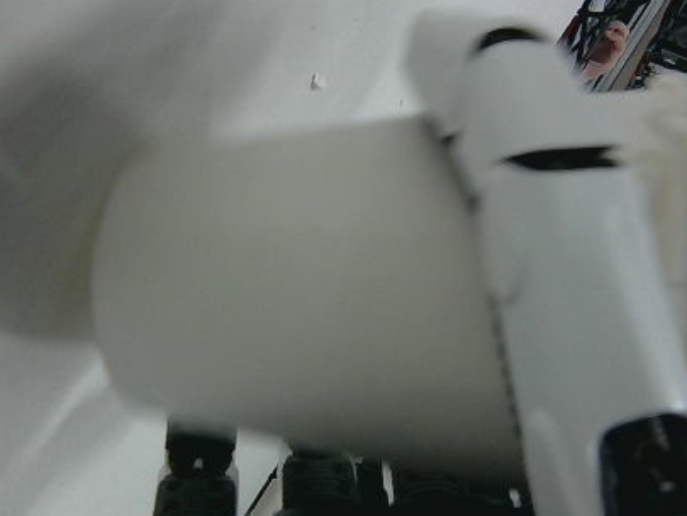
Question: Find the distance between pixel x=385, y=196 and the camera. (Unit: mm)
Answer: Pixel x=385, y=196 sits about 123 mm away.

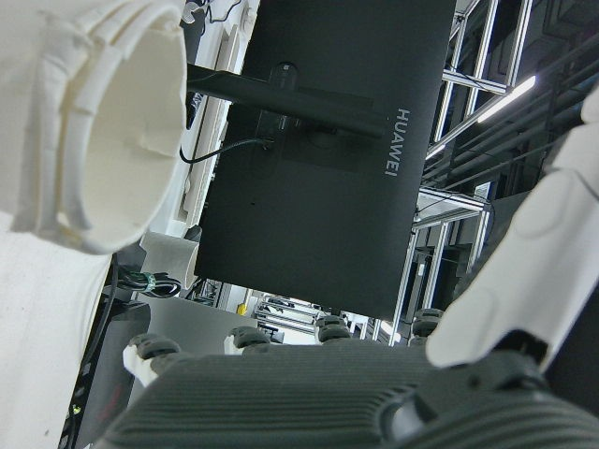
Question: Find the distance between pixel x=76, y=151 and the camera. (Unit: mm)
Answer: Pixel x=76, y=151 sits about 113 mm away.

